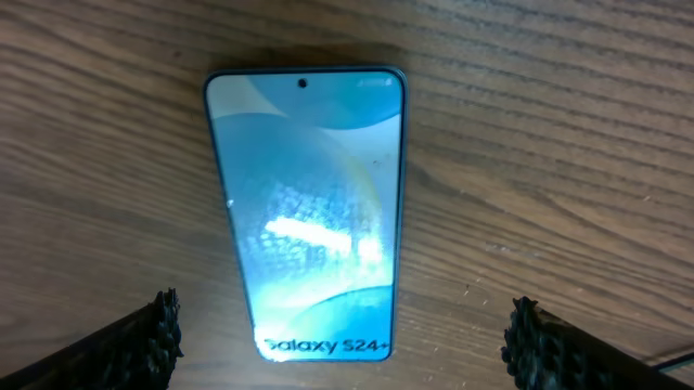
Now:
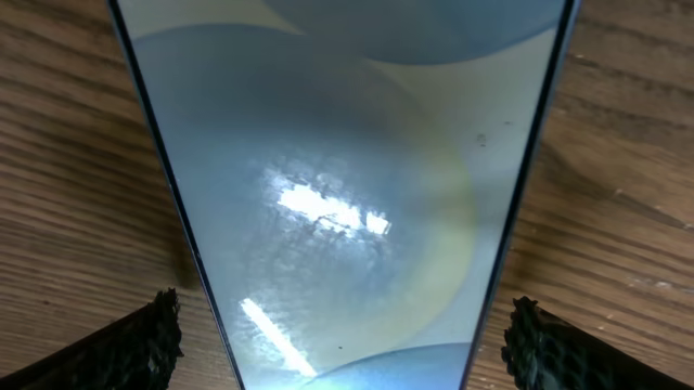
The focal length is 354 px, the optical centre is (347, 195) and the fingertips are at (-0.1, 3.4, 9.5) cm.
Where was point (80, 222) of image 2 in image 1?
[167, 211]
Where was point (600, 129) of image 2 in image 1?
[443, 158]
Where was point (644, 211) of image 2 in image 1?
[480, 203]
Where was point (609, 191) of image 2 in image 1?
[457, 191]
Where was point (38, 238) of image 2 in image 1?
[141, 221]
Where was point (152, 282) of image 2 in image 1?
[202, 249]
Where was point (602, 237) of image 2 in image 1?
[461, 219]
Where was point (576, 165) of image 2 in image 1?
[435, 177]
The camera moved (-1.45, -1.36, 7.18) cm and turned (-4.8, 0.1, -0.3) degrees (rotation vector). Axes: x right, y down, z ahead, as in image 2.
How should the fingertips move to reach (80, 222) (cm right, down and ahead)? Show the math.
Same point in image 1: (167, 211)
Lens distortion: small
With the camera's turn undone = (167, 211) rotated by (4.8, -0.1, 0.3) degrees = (166, 180)
Disparity in x = 166 − 80 = 86 px
Pixels from centre = 166 − 347 = -181 px
Depth = (focal length × move right − pixels from centre × move ahead) / disparity = (354 × (-1.45) − (-181) × 7.18) / 86 = (-513.3 − (-1299.58)) / 86 = 786.28 / 86 = 9.1 cm
Right of the camera = (x − centre x) × depth / focal length = (80 − 347) × 9.1 / 354 = -6.9 cm
Down from the camera = (y − centre y) × depth / focal length = (222 − 195) × 9.1 / 354 = 0.7 cm
From the fingertips = (right, down, depth) − fingertips = (-6.9, 0.7, 9.1) − (-0.1, 3.4, 9.5) = (-6.8, -2.7, -0.4) cm
Between the fingers? no
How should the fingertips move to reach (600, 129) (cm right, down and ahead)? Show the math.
Same point in image 1: (443, 158)
Lens distortion: small
With the camera's turn undone = (443, 158) rotated by (4.8, -0.1, 0.3) degrees = (444, 128)
Disparity in x = 444 − 600 = -156 px
Pixels from centre = 444 − 347 = 97 px
Depth = (focal length × move right − pixels from centre × move ahead) / disparity = (354 × (-1.45) − 97 × 7.18) / (-156) = (-513.3 − 696.46) / (-156) = -1209.76 / (-156) = 7.8 cm
Right of the camera = (x − centre x) × depth / focal length = (600 − 347) × 7.8 / 354 = 5.6 cm
Down from the camera = (y − centre y) × depth / focal length = (129 − 195) × 7.8 / 354 = -1.5 cm
From the fingertips = (right, down, depth) − fingertips = (5.6, -1.5, 7.8) − (-0.1, 3.4, 9.5) = (5.7, -4.9, -1.7) cm
Between the fingers? no
